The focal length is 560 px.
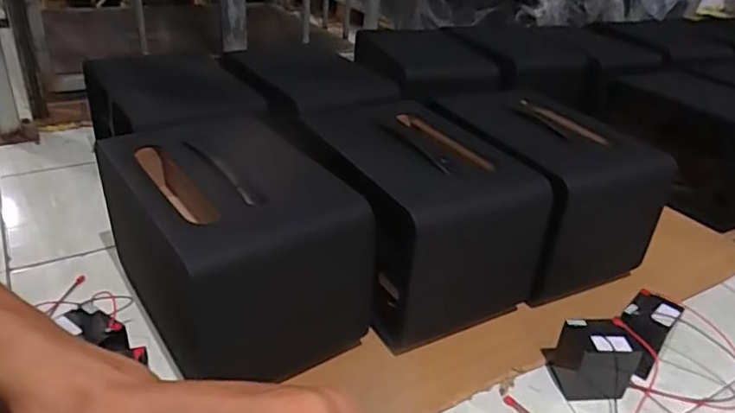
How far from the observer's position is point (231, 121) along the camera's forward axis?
3.290 feet

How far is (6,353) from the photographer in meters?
0.193

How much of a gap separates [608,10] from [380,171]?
1492 mm

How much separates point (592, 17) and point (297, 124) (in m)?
1.472

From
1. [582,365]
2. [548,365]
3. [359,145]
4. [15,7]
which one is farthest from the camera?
[15,7]

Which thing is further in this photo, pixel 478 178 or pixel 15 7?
pixel 15 7

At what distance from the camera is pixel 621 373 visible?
83.4cm

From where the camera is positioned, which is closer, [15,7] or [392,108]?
[392,108]

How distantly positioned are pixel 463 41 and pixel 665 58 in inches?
26.18

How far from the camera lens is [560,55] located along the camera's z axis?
1.613 metres

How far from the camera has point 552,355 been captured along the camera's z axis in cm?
88.9

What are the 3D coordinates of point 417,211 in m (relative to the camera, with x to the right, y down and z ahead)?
(0.072, 0.007, 0.815)

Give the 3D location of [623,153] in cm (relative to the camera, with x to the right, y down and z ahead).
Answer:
(45.1, -9.4, 99.0)

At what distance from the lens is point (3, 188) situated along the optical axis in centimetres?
127.7

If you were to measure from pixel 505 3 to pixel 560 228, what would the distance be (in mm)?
1290

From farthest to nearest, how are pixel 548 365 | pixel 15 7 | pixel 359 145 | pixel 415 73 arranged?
1. pixel 15 7
2. pixel 415 73
3. pixel 359 145
4. pixel 548 365

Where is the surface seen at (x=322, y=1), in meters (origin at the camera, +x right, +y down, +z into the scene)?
(-0.204, -0.925, 2.524)

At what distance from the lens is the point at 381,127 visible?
104.7 centimetres

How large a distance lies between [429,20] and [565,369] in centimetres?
151.9

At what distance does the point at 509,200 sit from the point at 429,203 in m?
0.118

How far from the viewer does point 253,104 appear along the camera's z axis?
45.00 inches

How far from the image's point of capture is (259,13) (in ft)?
8.132

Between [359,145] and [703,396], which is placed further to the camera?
[359,145]
